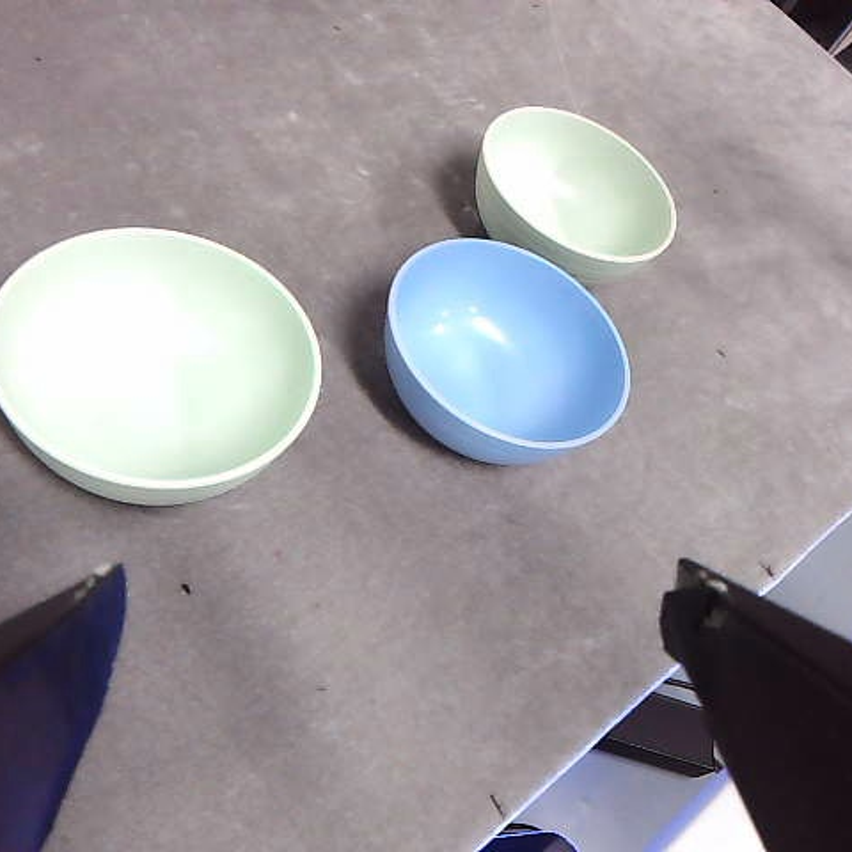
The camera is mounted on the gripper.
> Along the approach direction, how far is the blue bowl at 510,348 past the fingertips (mm)? Number only.
350
> How far do the fingertips need to slide left or right to match up with the blue bowl at 510,348 (mm)? Number only. Count right as positive.
+65
